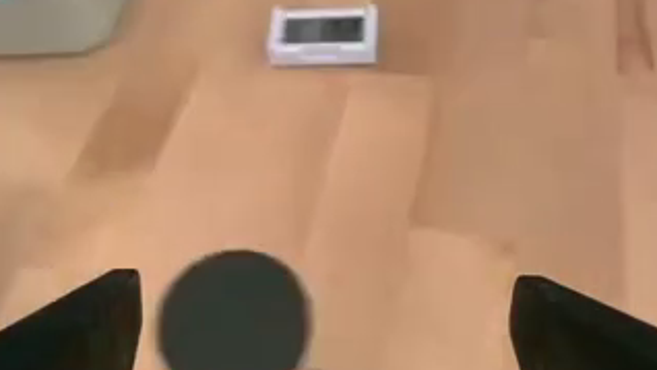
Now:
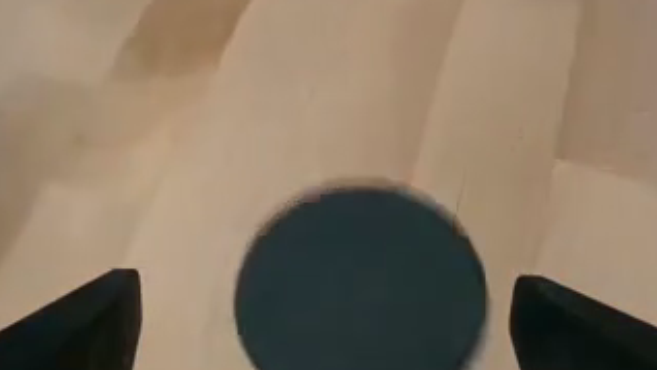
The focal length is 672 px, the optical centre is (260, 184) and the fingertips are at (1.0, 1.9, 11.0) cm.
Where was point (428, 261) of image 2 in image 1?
[279, 297]
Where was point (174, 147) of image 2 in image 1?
[122, 234]
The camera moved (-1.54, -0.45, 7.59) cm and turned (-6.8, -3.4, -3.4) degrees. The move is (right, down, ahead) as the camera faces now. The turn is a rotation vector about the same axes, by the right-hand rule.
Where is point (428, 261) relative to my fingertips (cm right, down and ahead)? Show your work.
Match in image 1: (279, 297)
Lens distortion: small
With the camera's turn undone = (279, 297) rotated by (6.8, 3.4, 3.4) degrees = (314, 219)
Disparity in x = 314 − 428 = -114 px
Pixels from centre = 314 − 260 = 54 px
Depth = (focal length × move right − pixels from centre × move ahead) / disparity = (672 × (-1.54) − 54 × 7.59) / (-114) = (-1034.88 − 409.86) / (-114) = -1444.74 / (-114) = 12.7 cm
Right of the camera = (x − centre x) × depth / focal length = (428 − 260) × 12.7 / 672 = 3.2 cm
Down from the camera = (y − centre y) × depth / focal length = (261 − 184) × 12.7 / 672 = 1.5 cm
Offset = (right, down, depth) − fingertips = (3.2, 1.5, 12.7) − (1.0, 1.9, 11.0) = (2.2, -0.4, 1.7) cm
If I closed now, would that point be between the fingertips? no
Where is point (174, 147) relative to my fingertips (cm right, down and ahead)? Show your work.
Match in image 1: (122, 234)
Lens distortion: small
With the camera's turn undone = (122, 234) rotated by (6.8, 3.4, 3.4) degrees = (163, 147)
Disparity in x = 163 − 174 = -11 px
Pixels from centre = 163 − 260 = -97 px
Depth = (focal length × move right − pixels from centre × move ahead) / disparity = (672 × (-1.54) − (-97) × 7.59) / (-11) = (-1034.88 − (-736.23)) / (-11) = -298.65 / (-11) = 27.1 cm
Right of the camera = (x − centre x) × depth / focal length = (174 − 260) × 27.1 / 672 = -3.5 cm
Down from the camera = (y − centre y) × depth / focal length = (147 − 184) × 27.1 / 672 = -1.5 cm
Offset = (right, down, depth) − fingertips = (-3.5, -1.5, 27.1) − (1.0, 1.9, 11.0) = (-4.5, -3.4, 16.1) cm
If I closed now, would that point be between the fingertips? no
